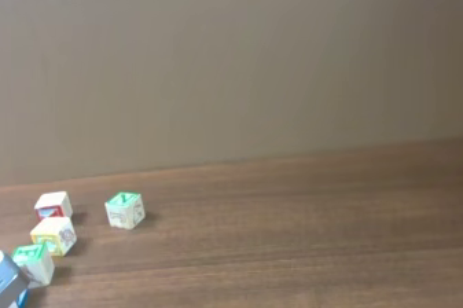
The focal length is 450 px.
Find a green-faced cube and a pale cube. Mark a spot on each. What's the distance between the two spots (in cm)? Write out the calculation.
Green-faced cube: pixel (127, 213), depth ≈ 48.7 cm
Pale cube: pixel (52, 233), depth ≈ 44.7 cm
Difference across the image ≈ 6.6 cm
Depth difference = 48.7 - 44.7 = 4.0 cm
Straight-line distance = √(difference across the image² + depth difference²) = √(6.6² + 4.0²) = 7.7 cm
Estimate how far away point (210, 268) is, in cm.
41.8
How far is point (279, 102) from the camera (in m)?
0.60
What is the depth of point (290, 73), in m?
0.59
